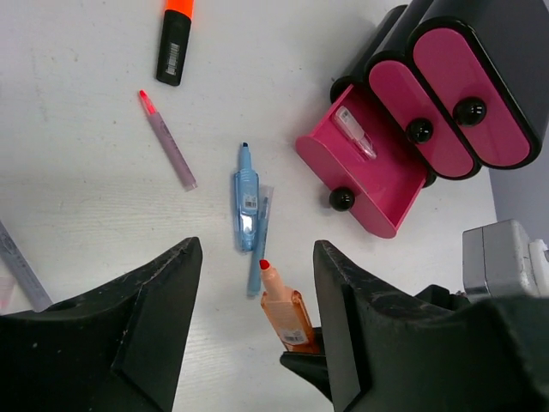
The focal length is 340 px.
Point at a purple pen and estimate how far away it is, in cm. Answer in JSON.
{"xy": [159, 126], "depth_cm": 32.1}
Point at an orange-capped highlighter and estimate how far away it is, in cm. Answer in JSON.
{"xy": [283, 305], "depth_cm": 20.7}
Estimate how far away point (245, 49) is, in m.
0.394
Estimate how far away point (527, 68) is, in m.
0.348
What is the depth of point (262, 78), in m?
0.401
